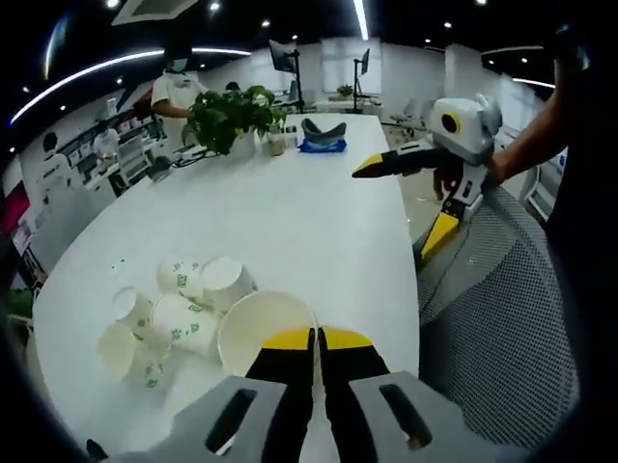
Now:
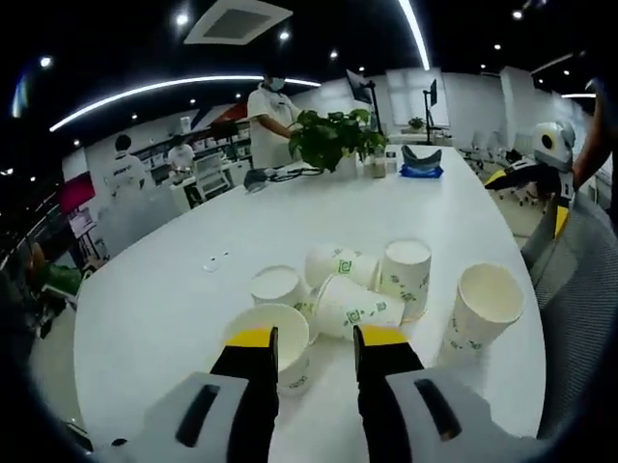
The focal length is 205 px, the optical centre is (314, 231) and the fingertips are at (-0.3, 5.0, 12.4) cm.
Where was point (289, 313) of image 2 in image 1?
[125, 333]
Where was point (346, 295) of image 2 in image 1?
[170, 315]
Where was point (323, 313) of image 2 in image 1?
[157, 329]
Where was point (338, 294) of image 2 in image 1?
[164, 314]
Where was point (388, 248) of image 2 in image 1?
[204, 269]
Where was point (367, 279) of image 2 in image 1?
[200, 291]
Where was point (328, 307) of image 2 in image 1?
[159, 324]
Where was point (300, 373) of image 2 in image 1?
[145, 379]
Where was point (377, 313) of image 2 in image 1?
[190, 334]
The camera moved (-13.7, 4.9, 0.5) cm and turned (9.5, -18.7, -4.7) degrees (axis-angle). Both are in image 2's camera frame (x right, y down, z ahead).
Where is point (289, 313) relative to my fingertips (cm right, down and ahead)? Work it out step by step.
Same point in image 1: (125, 333)
Lens distortion: too large to triangulate
Estimated depth ≈ 15.6 cm
Right of the camera ≈ -2.0 cm
Down from the camera ≈ 6.8 cm
Offset = (right, down, depth) − fingertips = (-2.0, 6.8, 15.6) − (-0.3, 5.0, 12.4) = (-1.7, 1.8, 3.2) cm
Would the fingertips close on that exact spot? no
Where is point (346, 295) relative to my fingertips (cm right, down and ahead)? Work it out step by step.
Same point in image 1: (170, 315)
Lens distortion: too large to triangulate
Estimated depth ≈ 19.2 cm
Right of the camera ≈ 3.2 cm
Down from the camera ≈ 6.3 cm
Offset = (right, down, depth) − fingertips = (3.2, 6.3, 19.2) − (-0.3, 5.0, 12.4) = (3.5, 1.3, 6.8) cm
Would the fingertips close on that exact spot? no
